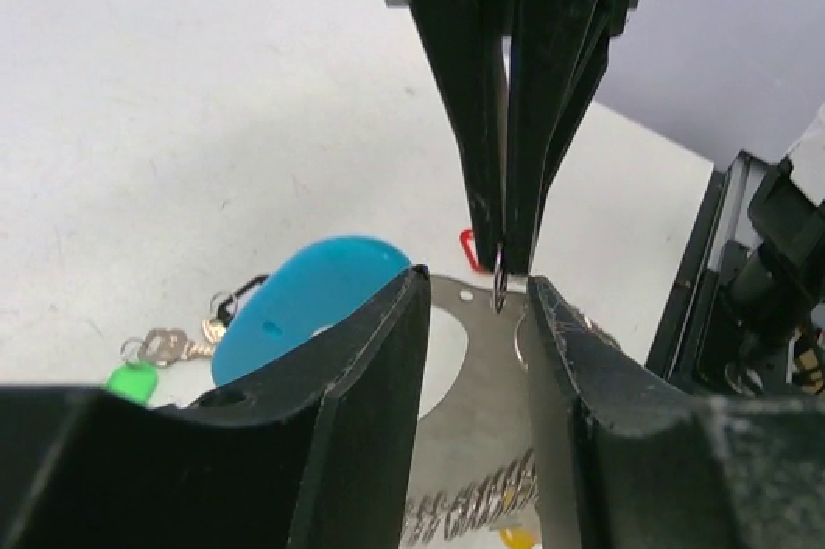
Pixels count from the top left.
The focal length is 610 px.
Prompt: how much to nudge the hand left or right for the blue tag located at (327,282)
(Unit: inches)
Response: Left: 1.9 in.

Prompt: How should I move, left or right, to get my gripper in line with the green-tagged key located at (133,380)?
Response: Left.

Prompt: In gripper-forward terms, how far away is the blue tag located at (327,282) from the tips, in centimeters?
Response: 2.2 cm.

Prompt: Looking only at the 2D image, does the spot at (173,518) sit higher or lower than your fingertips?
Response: Lower.

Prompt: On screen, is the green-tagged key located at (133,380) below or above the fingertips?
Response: Below.

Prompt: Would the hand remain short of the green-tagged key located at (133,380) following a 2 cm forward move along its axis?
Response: Yep.

